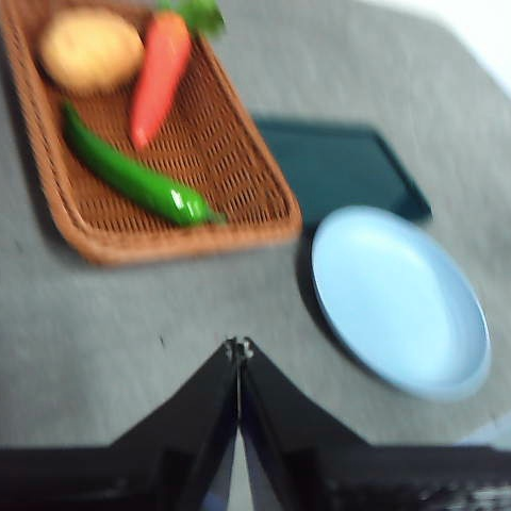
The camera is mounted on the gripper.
Operator: Between the pepper @ (157, 192) and the carrot, which sits closer to the tool tip?
Robot: the pepper
Operator: The wicker basket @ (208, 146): nearer than 10 in to the end effector's fingertips? Yes or no?
Robot: no
Operator: Would you say the tan potato is less than 9 in from the gripper's fingertips? Yes or no?
Robot: no
